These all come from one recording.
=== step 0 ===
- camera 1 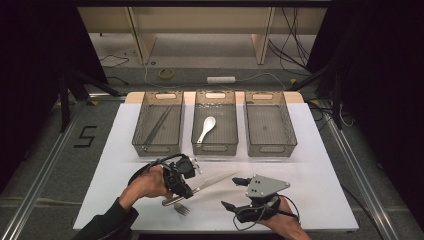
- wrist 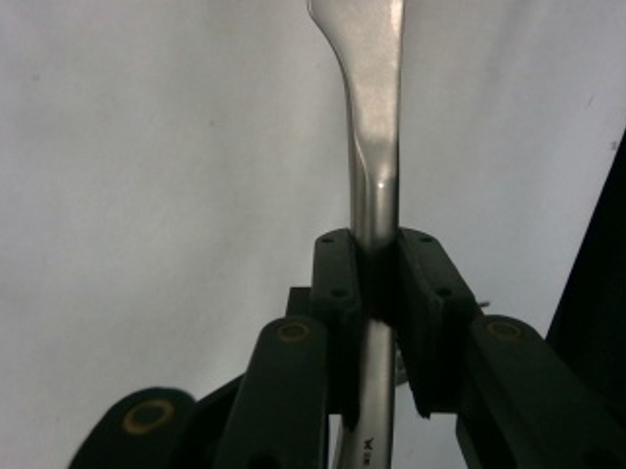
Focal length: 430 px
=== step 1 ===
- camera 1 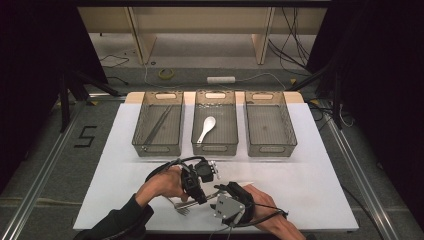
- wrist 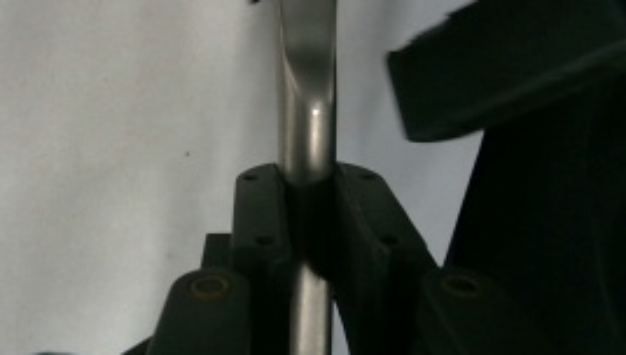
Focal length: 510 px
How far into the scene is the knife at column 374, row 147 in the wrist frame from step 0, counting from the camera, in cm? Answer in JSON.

{"result_cm": 8.2}

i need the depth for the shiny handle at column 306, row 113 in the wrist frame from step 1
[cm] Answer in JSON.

{"result_cm": 8.7}

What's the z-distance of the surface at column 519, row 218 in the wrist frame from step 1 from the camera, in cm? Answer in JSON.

{"result_cm": 22.3}

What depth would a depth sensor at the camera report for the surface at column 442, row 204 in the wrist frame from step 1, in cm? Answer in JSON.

{"result_cm": 17.1}

